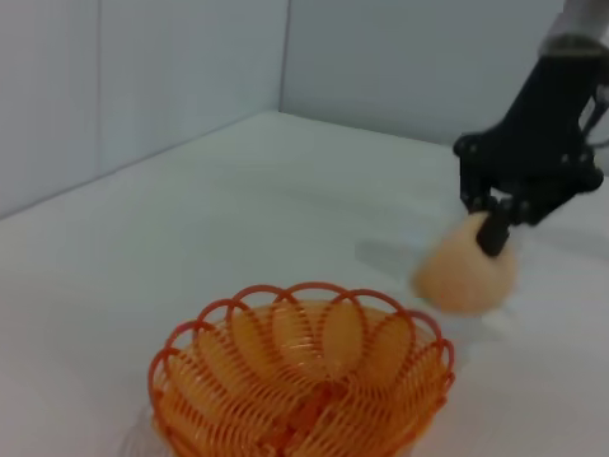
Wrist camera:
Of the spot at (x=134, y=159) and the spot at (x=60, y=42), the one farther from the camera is the spot at (x=134, y=159).
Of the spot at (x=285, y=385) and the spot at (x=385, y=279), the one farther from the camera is the spot at (x=385, y=279).
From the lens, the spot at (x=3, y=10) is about 558 millimeters away.
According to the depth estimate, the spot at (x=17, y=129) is 599 millimeters from the camera.
